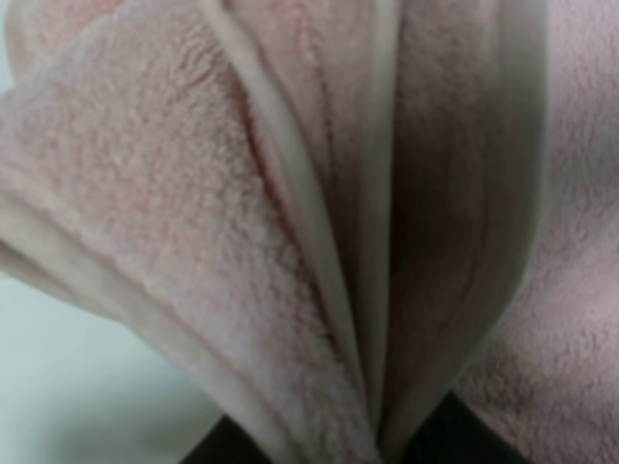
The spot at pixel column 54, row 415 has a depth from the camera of 144 mm.
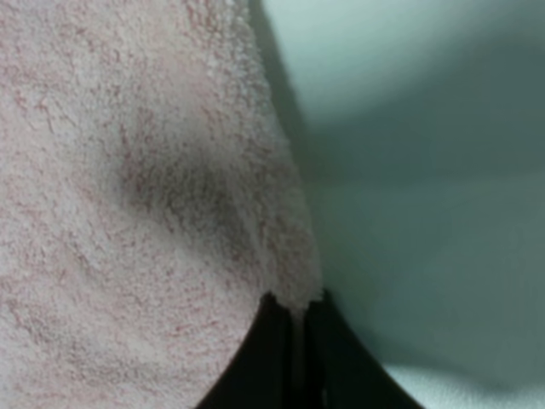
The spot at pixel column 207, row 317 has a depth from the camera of 109 mm.
